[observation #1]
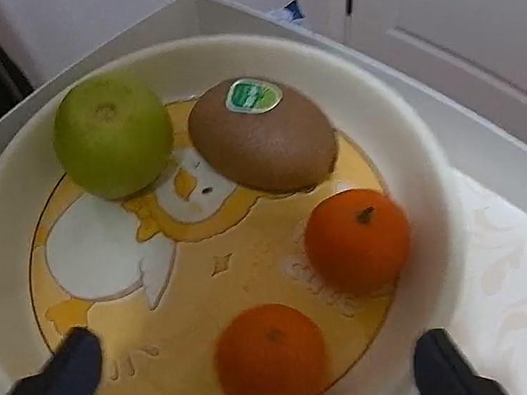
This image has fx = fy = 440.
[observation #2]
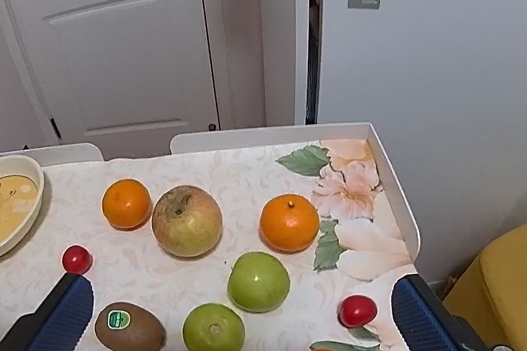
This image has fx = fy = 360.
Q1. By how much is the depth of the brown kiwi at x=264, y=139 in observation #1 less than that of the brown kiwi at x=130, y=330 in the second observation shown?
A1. 10.8 cm

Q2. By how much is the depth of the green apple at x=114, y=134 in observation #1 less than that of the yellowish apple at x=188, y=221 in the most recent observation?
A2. 16.8 cm

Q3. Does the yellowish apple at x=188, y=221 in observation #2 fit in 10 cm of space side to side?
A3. yes

